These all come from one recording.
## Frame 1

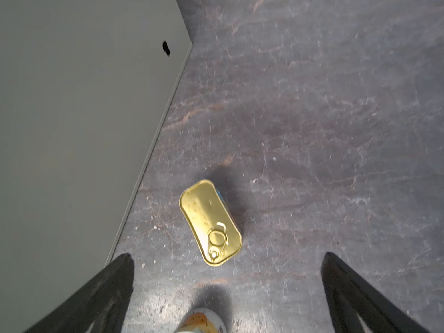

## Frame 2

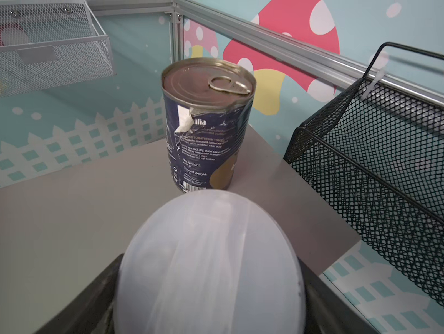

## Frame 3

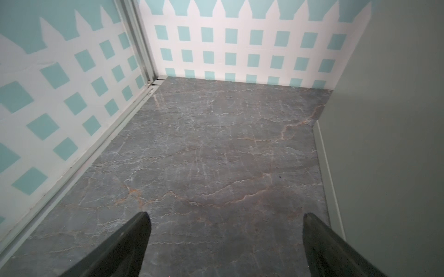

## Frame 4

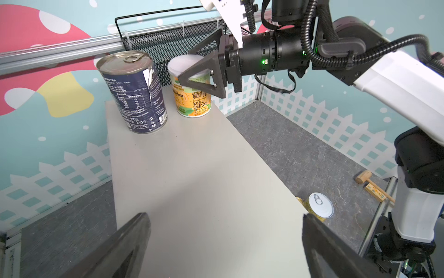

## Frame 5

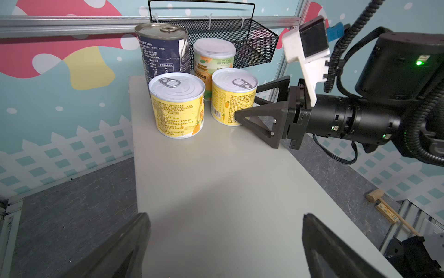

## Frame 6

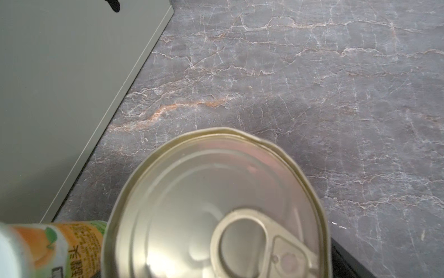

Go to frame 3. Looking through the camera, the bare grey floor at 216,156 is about 9.6 in away.
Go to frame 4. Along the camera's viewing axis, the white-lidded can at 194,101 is 11.3 in out.
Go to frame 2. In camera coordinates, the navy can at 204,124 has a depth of 5.0 in.
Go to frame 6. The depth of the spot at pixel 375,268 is 5.3 in.
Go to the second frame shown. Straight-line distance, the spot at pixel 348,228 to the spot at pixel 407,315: 15.2 in.
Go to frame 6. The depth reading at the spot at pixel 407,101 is 6.9 in.
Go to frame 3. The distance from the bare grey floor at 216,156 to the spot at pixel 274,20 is 12.2 in.
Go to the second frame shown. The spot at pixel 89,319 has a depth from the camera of 2.6 in.
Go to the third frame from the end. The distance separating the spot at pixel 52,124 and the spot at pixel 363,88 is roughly 28.3 in.
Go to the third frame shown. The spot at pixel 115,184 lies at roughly 8.3 in from the camera.
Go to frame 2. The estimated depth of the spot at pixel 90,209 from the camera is 6.9 in.
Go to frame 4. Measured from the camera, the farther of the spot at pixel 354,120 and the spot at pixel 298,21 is the spot at pixel 354,120.
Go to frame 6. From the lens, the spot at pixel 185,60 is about 9.0 in away.
